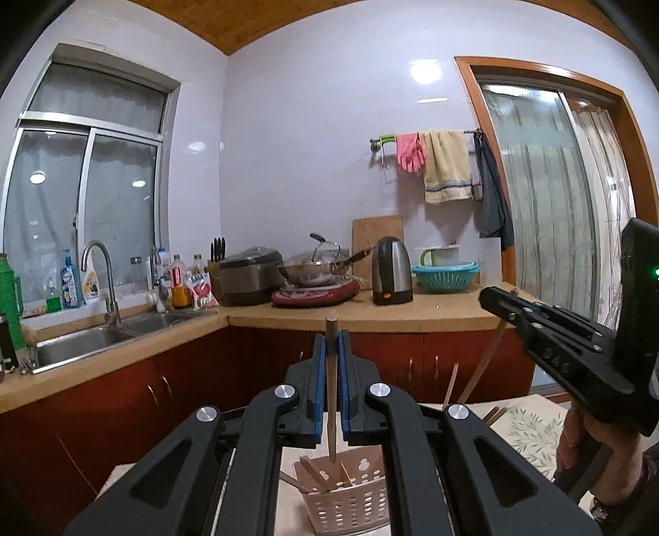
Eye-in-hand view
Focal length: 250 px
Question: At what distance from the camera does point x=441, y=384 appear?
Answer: 65.2 centimeters

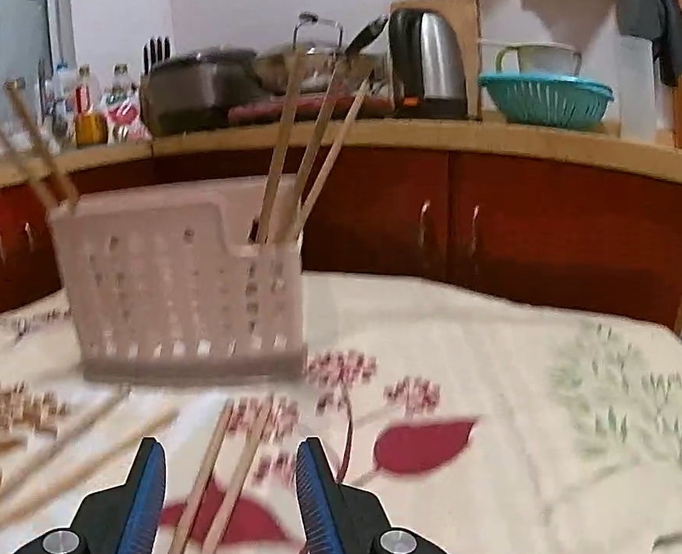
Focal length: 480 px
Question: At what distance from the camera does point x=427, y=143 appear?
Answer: 68.6 centimeters

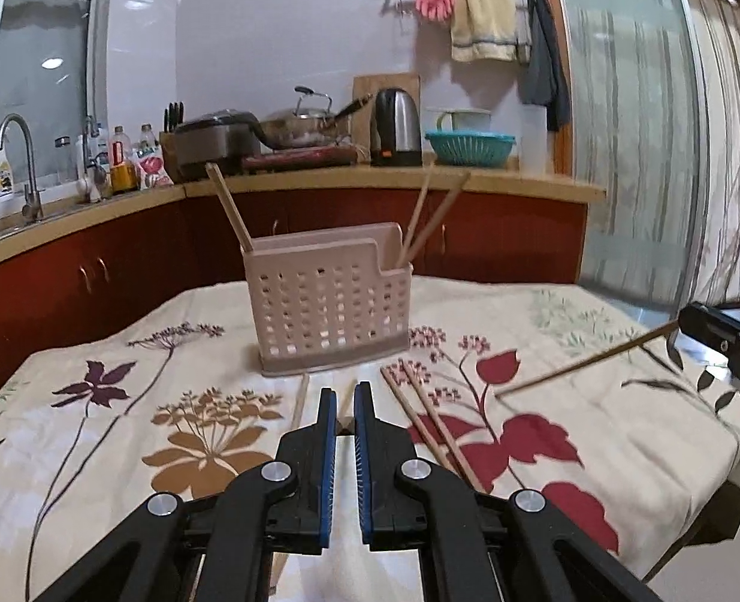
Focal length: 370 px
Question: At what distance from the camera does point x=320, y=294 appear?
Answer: 37.7 centimeters

